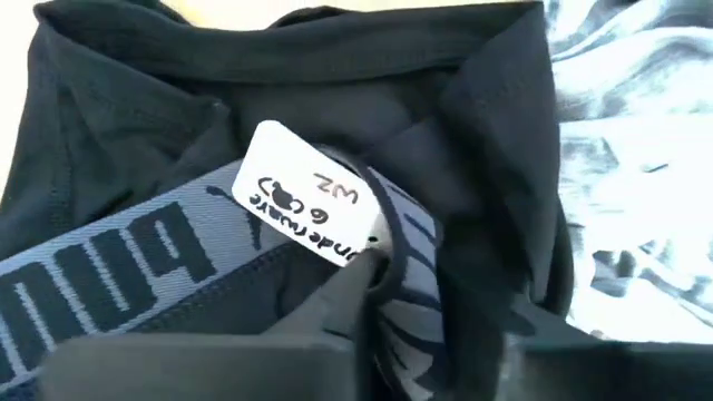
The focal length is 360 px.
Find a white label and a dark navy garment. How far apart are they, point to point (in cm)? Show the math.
White label: pixel (306, 195), depth ~ 11.3 cm
Dark navy garment: pixel (279, 100), depth ~ 12.0 cm
Difference in the image plane ~ 3.3 cm
Depth difference = 12.0 - 11.3 = 0.7 cm
Total distance = sqrt(difference in the image plane**2 + depth difference**2) = sqrt(3.3**2 + 0.7**2) = 3.4 cm
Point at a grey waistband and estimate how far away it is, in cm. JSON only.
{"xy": [397, 267], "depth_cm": 9.6}
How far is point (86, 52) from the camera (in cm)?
11.0
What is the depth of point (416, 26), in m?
0.11
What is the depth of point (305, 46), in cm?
11.3
